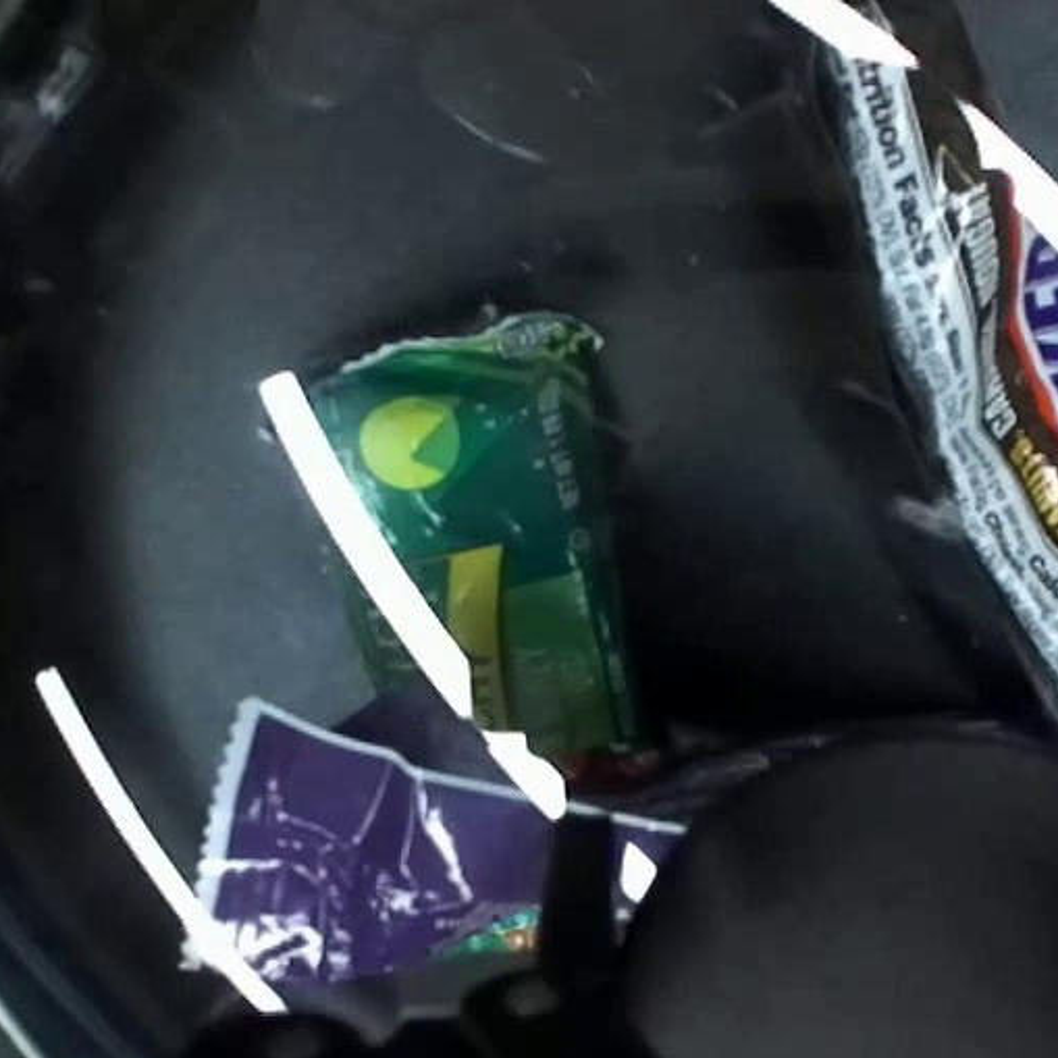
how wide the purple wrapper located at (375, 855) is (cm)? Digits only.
4.1
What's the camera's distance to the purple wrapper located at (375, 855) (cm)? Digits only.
20.7
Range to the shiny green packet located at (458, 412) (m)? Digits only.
0.220
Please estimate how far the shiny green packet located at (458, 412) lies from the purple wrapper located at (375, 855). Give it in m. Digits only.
0.065
